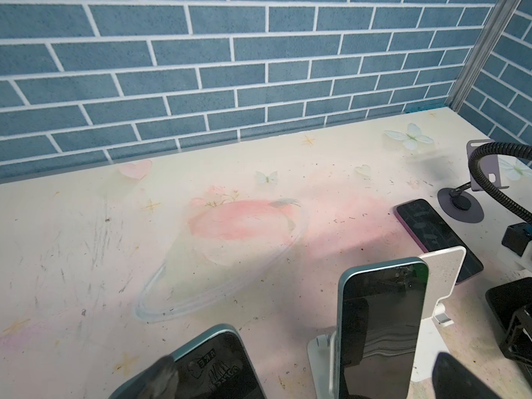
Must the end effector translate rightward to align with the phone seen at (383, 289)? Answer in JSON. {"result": true}
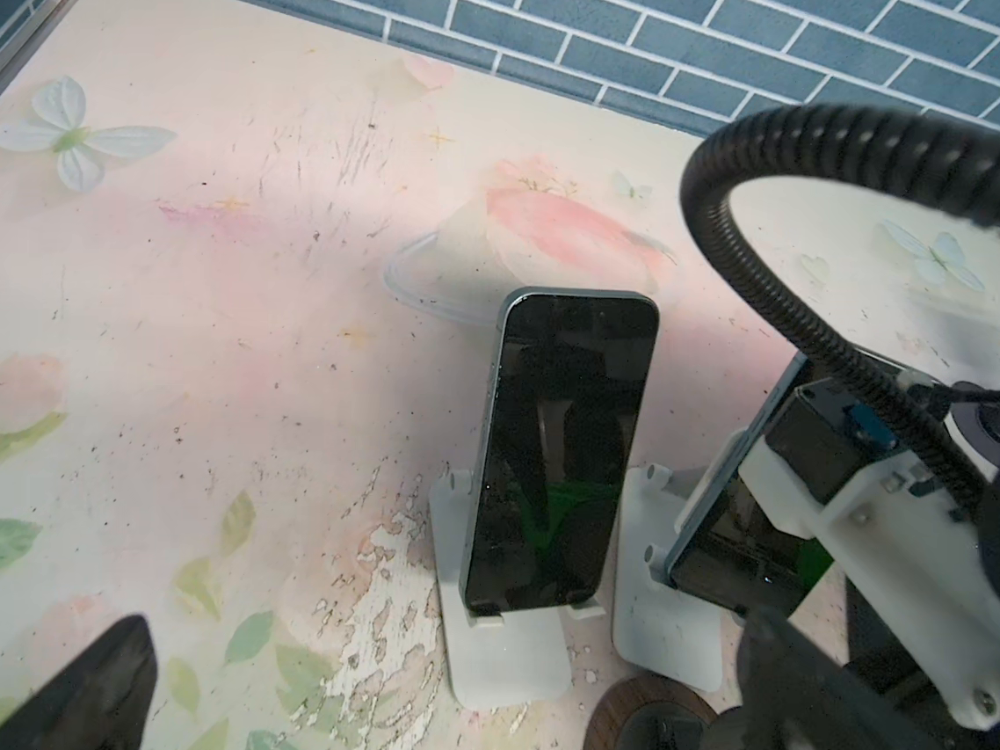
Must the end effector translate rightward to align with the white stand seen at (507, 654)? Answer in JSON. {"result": true}
